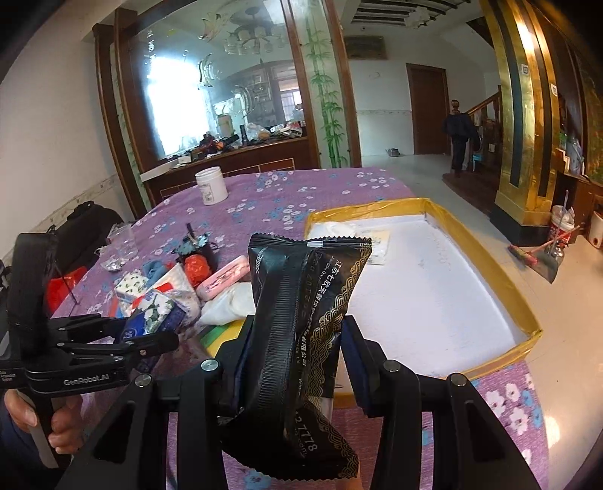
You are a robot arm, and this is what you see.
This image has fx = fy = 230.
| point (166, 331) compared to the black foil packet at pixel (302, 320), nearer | The black foil packet at pixel (302, 320). |
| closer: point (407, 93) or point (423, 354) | Point (423, 354). |
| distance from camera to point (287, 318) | 9.2 centimetres. |
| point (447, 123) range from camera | 210.1 centimetres. |
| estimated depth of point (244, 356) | 8.8 centimetres. |
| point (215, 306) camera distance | 25.8 centimetres. |
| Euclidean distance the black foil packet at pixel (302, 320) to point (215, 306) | 19.4 centimetres. |
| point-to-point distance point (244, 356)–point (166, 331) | 12.2 centimetres. |
